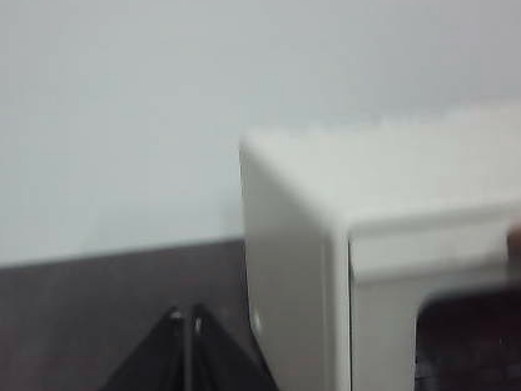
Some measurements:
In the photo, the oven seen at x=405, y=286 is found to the right of the gripper.
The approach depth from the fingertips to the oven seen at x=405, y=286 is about 4.7 in.
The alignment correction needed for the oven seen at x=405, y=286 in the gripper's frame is 4.0 in to the right and 2.6 in down.
